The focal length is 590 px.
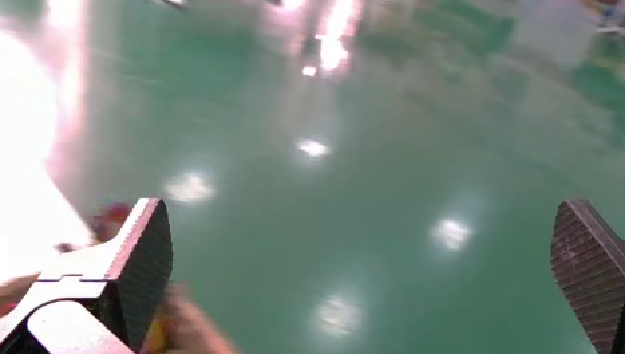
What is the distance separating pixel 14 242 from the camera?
0.814 metres

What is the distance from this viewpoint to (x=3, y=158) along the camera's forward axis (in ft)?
3.138

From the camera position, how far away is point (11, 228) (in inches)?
32.87

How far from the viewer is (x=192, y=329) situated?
43.3cm
